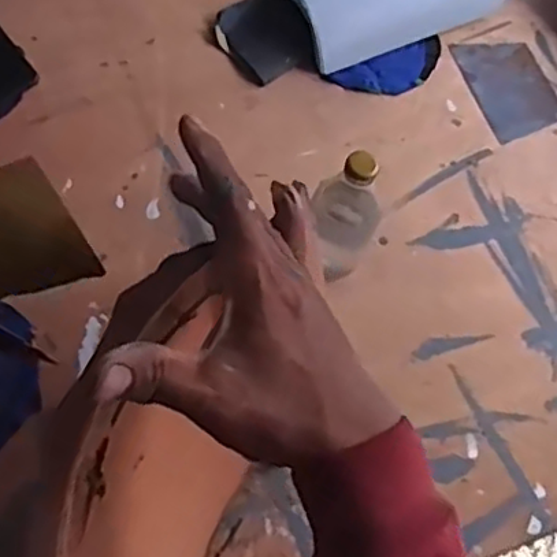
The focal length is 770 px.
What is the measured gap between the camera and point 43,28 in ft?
2.837

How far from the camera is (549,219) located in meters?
0.845

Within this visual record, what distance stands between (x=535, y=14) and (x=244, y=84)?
1.258ft

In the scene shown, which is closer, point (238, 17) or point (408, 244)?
point (408, 244)

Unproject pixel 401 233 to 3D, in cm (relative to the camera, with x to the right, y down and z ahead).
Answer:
(12.8, -4.9, 81.2)

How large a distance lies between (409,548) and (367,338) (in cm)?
43.6

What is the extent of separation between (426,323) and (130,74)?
425 millimetres

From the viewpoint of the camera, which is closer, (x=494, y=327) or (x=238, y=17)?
(x=494, y=327)

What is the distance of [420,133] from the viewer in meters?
0.873

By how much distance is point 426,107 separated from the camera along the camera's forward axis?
89.1cm

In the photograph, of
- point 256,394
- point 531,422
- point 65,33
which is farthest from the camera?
point 65,33

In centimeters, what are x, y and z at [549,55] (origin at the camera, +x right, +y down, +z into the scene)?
(33.1, -27.3, 93.7)

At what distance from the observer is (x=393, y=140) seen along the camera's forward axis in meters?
0.864

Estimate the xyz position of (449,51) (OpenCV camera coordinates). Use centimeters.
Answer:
(20.8, -27.7, 92.3)

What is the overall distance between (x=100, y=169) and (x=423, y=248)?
13.74 inches

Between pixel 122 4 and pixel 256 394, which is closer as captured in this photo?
pixel 256 394

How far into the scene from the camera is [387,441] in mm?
347

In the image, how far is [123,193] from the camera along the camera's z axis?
2.595 feet

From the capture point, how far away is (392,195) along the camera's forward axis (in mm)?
830

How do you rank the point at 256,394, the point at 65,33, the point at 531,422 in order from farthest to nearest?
1. the point at 65,33
2. the point at 531,422
3. the point at 256,394

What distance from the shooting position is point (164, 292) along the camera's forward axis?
424 millimetres

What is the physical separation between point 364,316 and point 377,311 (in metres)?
0.014

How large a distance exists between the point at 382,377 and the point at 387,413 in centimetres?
39.8
